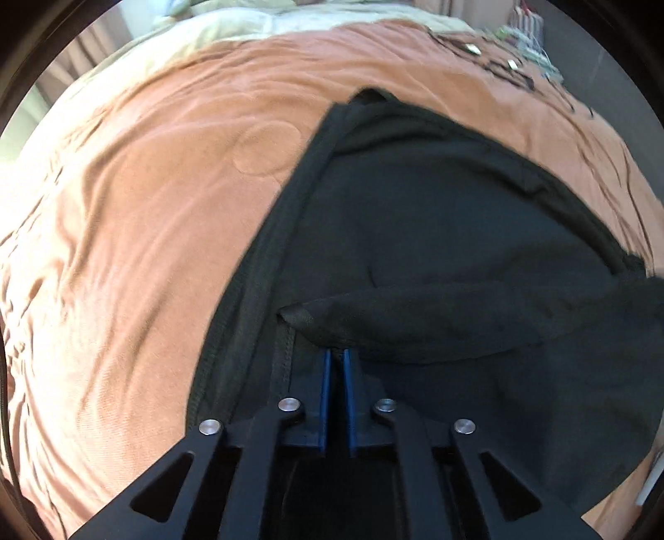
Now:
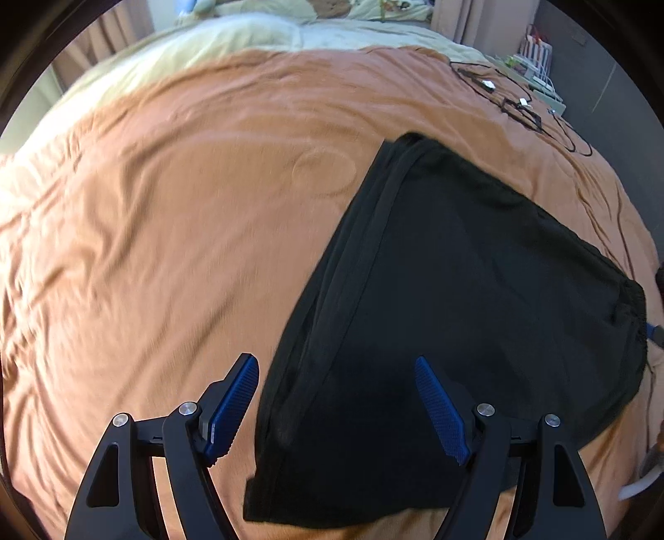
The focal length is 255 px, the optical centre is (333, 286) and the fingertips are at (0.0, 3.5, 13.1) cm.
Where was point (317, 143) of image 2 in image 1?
[261, 119]
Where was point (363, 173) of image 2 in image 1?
[307, 141]
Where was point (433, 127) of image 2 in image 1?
[395, 84]
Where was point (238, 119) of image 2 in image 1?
[188, 110]
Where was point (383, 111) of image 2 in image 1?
[337, 76]
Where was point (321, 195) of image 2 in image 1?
[261, 171]
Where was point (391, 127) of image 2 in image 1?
[344, 89]
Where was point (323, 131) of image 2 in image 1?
[269, 105]
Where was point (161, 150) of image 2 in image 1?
[118, 153]
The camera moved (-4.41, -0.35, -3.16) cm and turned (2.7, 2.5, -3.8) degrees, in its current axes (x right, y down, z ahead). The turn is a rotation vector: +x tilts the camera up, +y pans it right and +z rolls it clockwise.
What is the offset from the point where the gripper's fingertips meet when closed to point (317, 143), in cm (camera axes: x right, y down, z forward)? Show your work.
In image 1: (261, 119)
Lens distortion: too large to triangulate
Estimated depth ~ 21.2 cm
Right of the camera ~ -1.5 cm
Down from the camera ~ -13.3 cm
From the fingertips = (right, down, depth) - fingertips = (-1.5, -13.3, 21.2) - (0.0, 3.5, 13.1) = (-1.5, -16.8, 8.1) cm
Between the fingers? no
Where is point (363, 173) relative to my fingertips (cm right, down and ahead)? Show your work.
In image 1: (307, 141)
Lens distortion: noticeable, but triangulation still works here
With the camera's turn undone = (307, 141) rotated by (-2.7, -2.5, 3.8) degrees = (306, 154)
Parallax in x = 306 - 363 = -57 px
Pixels from centre = 306 - 333 = -27 px
Depth = (focal length * move right - pixels from centre * move ahead) / parallax = (255 * (-4.41) - (-27) * (-3.16)) / (-57) = (-1124.55 - 85.32) / (-57) = -1209.87 / (-57) = 21.2 cm
Right of the camera ~ 2.7 cm
Down from the camera ~ -10.1 cm
From the fingertips = (right, down, depth) - fingertips = (2.7, -10.1, 21.2) - (0.0, 3.5, 13.1) = (2.7, -13.6, 8.1) cm
Between the fingers? no
